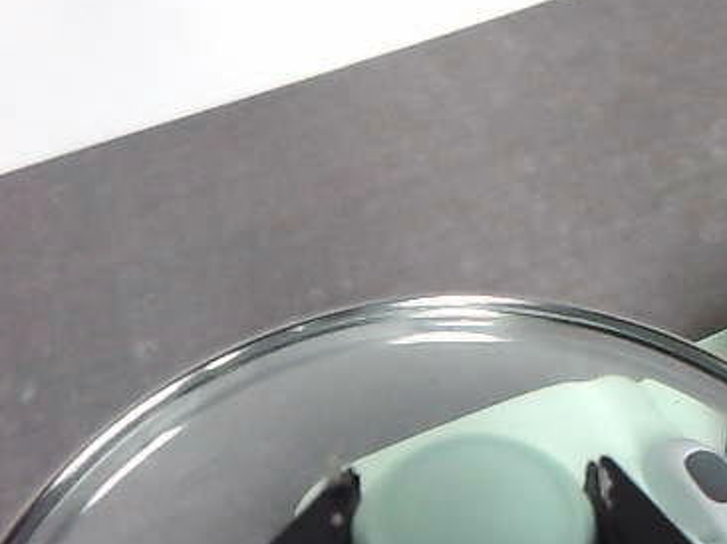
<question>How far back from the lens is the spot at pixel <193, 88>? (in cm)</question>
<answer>65.7 cm from the camera.</answer>
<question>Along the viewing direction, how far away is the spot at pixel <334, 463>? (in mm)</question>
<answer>The camera is 166 mm from the spot at pixel <334, 463>.</answer>
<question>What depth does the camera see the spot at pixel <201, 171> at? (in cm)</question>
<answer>Maybe 63.0 cm.</answer>
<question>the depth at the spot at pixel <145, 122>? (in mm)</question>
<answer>664 mm from the camera.</answer>
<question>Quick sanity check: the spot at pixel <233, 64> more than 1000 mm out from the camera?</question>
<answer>No</answer>
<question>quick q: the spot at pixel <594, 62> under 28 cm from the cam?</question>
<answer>No</answer>
